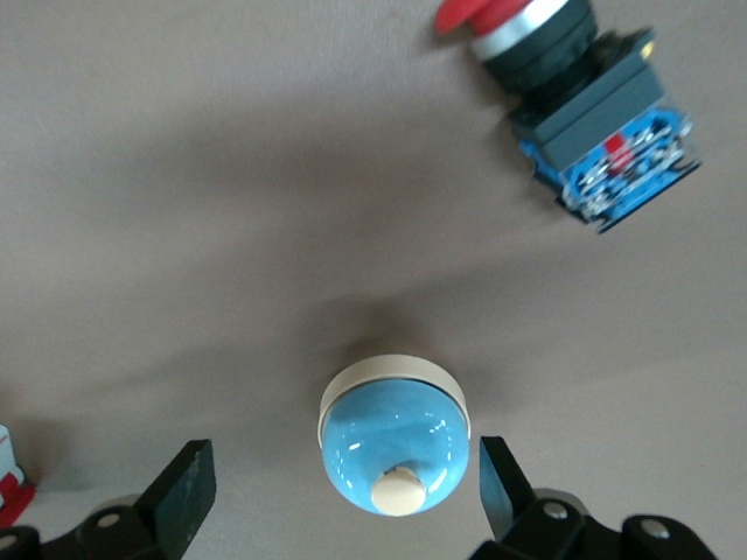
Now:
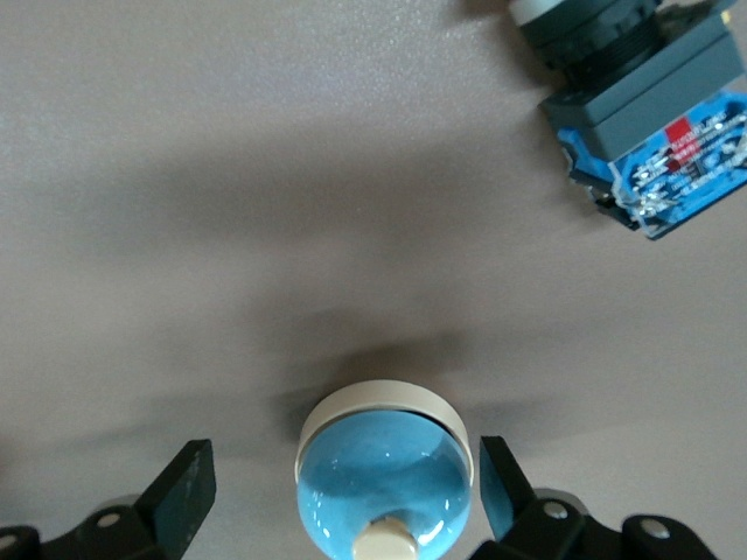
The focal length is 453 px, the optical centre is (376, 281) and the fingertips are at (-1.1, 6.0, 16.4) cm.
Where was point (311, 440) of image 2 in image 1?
[331, 407]
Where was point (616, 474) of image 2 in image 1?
[590, 426]
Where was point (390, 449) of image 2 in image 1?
[398, 412]
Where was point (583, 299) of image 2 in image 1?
[551, 279]
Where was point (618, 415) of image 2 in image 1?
[587, 376]
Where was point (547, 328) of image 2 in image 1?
[523, 305]
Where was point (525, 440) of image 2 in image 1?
[510, 400]
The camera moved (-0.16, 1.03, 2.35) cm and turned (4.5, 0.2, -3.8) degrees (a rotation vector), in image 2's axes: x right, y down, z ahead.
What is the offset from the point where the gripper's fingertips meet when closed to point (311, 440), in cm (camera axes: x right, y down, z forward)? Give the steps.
Match in image 1: (331, 407)
Lens distortion: small
Corrected for the turn = (331, 407) rotated by (-4.5, -0.2, 3.8) degrees = (319, 443)
Disparity in x = 319 − 311 = 8 px, too small to triangulate
Depth ≈ 14.9 cm
Right of the camera = (x − centre x) × depth ÷ focal length = (311 − 376) × 14.9 ÷ 453 = -2.1 cm
Down from the camera = (y − centre y) × depth ÷ focal length = (440 − 281) × 14.9 ÷ 453 = 5.2 cm
Offset = (right, down, depth) − fingertips = (-2.1, 5.2, 14.9) − (-1.1, 6.0, 16.4) = (-1.0, -0.8, -1.5) cm
If I closed now, would that point be between the fingertips? yes
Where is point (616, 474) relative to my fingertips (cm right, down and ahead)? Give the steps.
Match in image 1: (590, 426)
Lens distortion: small
Corrected for the turn = (590, 426) rotated by (-4.5, -0.2, 3.8) degrees = (583, 480)
Disparity in x = 583 − 616 = -33 px
Pixels from centre = 583 − 376 = 207 px
Depth = (focal length × move right − pixels from centre × move ahead) ÷ disparity = (453 × (-0.16) − 207 × 2.35) ÷ (-33) = (-72.48 − 486.45) ÷ (-33) = -558.93 ÷ (-33) = 16.9 cm
Right of the camera ≈ 9.1 cm
Down from the camera ≈ 7.3 cm
Offset = (right, down, depth) − fingertips = (9.1, 7.3, 16.9) − (-1.1, 6.0, 16.4) = (10.2, 1.3, 0.5) cm
If I closed now, would that point be between the fingertips? no
